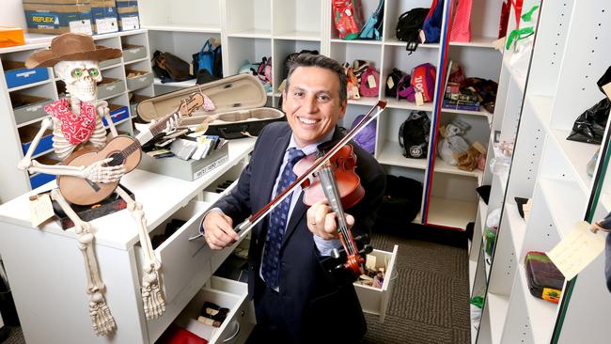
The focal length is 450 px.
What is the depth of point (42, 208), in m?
1.403
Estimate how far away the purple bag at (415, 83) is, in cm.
297.7
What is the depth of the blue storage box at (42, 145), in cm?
292.4
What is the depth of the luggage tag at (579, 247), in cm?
82.6
